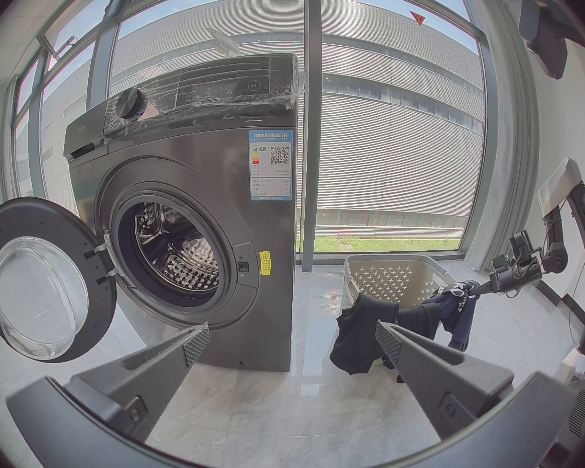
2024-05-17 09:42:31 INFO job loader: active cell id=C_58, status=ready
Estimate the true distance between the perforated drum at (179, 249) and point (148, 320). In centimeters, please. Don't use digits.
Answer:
thirty-two centimetres
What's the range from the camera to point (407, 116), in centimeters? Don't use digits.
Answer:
eighty-seven centimetres
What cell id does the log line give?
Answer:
C_58
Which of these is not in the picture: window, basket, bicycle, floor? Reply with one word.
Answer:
Bicycle
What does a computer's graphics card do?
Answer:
It processes and produces the images that are shown on the screen.
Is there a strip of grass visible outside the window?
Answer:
Yes, there is.
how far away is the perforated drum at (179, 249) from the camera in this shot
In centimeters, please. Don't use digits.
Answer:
sixty-seven centimetres
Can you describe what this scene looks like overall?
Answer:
A robot's gripper faces a dark front-loading appliance with its round door hanging open, set on a shiny pale floor by tall windows. To the right, another robot arm is near a light-coloured basket with dark clothing draped over its front. A large building with ribbed walls is visible outside.
